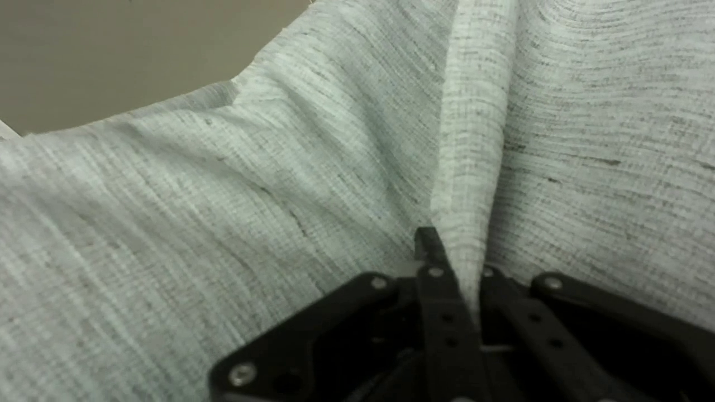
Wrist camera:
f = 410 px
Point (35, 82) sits 1.328 metres from the camera.
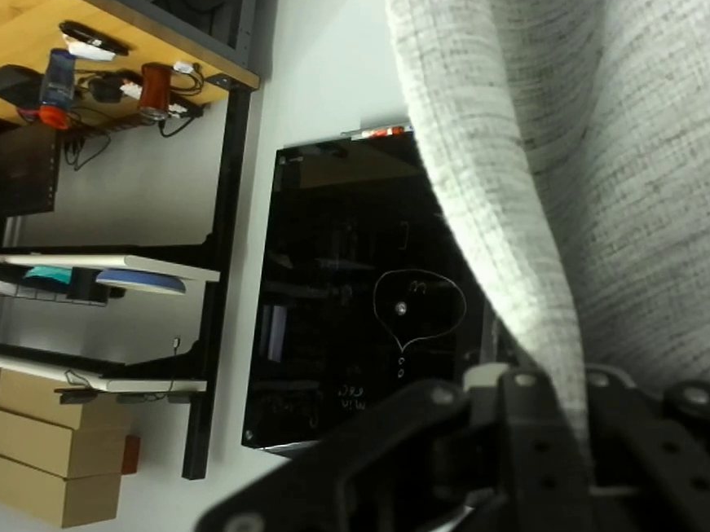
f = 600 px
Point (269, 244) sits 1.845 metres from the camera.
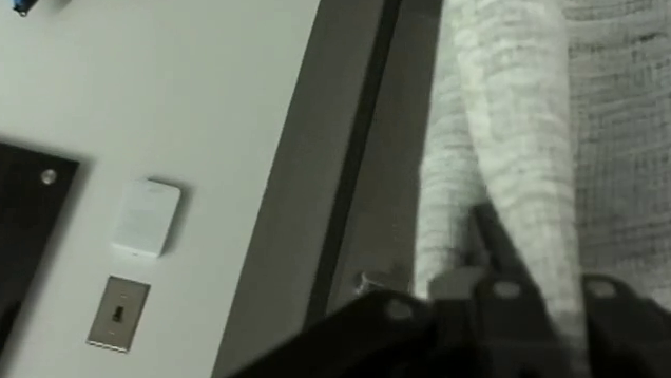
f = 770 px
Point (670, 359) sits 0.101 metres from the camera.
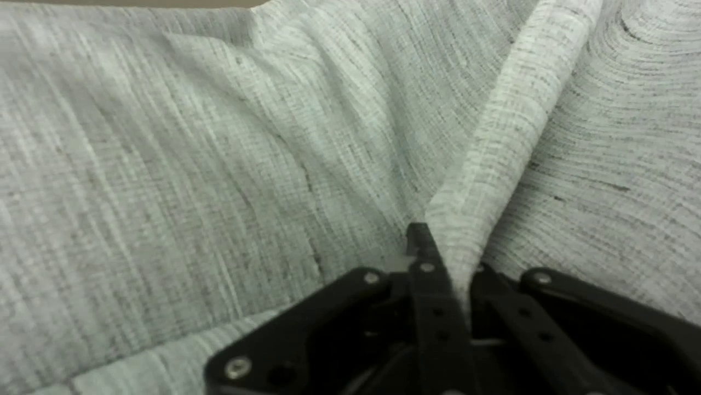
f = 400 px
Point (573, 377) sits 0.075 metres from the camera.
